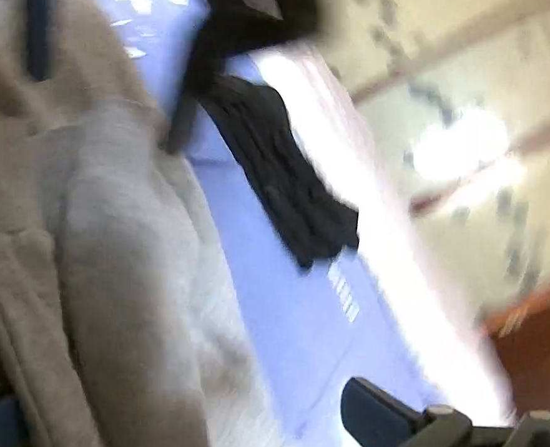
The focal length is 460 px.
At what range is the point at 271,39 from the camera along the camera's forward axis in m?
0.136

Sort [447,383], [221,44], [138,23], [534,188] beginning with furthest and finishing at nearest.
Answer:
[534,188] → [447,383] → [138,23] → [221,44]

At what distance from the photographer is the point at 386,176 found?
1.549 metres

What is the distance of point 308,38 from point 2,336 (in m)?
0.123

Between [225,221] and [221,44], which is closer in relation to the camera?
[221,44]

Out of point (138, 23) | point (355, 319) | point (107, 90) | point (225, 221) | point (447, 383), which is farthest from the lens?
point (447, 383)

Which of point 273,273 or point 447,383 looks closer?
point 273,273

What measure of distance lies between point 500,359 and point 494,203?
0.834m

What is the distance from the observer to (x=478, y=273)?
7.052 ft

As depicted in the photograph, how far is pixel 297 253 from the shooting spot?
1.799 feet

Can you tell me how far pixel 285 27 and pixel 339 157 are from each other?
0.841 m

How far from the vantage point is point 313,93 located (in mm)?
1172

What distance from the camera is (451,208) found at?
7.183 ft

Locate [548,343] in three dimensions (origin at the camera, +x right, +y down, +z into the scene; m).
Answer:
(1.543, 0.596, 2.197)

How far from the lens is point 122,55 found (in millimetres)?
275

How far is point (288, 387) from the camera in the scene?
0.353 metres

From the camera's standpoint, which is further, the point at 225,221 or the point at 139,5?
the point at 139,5

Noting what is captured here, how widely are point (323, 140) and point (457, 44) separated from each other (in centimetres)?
162.5

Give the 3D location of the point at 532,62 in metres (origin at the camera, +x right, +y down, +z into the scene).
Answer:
(1.337, -0.837, 2.020)

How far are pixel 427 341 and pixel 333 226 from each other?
1.609 ft

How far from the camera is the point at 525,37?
2.018 metres

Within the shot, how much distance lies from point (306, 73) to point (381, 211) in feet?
1.667

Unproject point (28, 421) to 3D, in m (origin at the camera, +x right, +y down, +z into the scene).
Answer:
(-0.065, 0.052, 0.104)
